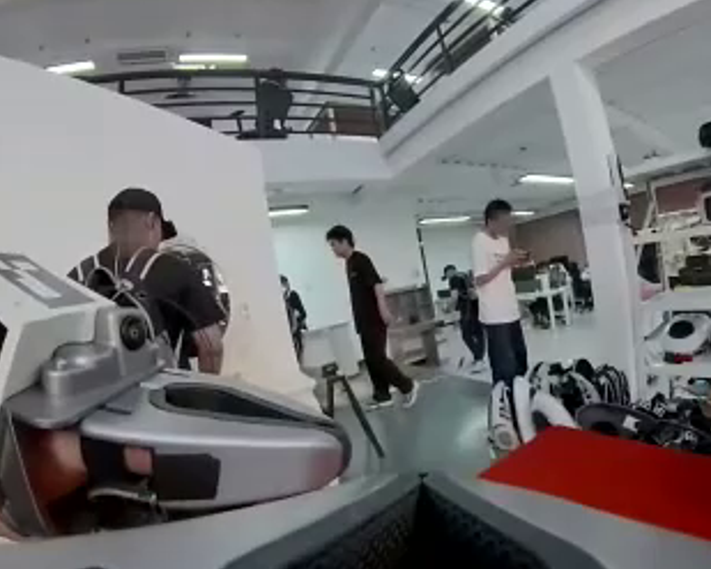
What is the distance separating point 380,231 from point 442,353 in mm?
2081

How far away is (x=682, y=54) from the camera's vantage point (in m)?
1.777

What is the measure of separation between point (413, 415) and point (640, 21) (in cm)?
329.9

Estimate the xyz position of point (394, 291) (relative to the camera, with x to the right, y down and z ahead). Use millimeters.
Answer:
(570, 98, 5135)

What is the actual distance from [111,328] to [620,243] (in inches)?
90.08

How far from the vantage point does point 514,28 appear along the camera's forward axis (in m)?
1.978

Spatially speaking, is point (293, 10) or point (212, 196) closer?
point (212, 196)

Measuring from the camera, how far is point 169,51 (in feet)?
17.412

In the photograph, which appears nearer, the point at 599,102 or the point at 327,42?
the point at 599,102

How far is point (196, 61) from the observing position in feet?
18.020

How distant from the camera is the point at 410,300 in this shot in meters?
5.219

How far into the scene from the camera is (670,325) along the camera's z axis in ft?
5.525

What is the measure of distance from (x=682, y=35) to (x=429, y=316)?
14.994 feet

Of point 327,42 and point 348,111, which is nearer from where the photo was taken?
point 348,111

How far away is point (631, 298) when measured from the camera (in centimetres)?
169.8

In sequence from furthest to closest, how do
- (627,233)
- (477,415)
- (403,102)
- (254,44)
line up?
(254,44), (403,102), (477,415), (627,233)

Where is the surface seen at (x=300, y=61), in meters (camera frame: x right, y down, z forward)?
(-1.173, -4.195, 6.142)

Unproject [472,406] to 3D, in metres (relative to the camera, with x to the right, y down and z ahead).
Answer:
(1.008, 1.080, 2.817)

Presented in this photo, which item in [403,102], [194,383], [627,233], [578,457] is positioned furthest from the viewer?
[403,102]

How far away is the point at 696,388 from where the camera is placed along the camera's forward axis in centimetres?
168.2

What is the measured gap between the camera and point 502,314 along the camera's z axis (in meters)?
2.115

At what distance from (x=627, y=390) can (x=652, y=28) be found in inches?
87.29

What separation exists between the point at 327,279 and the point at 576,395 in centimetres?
371.7
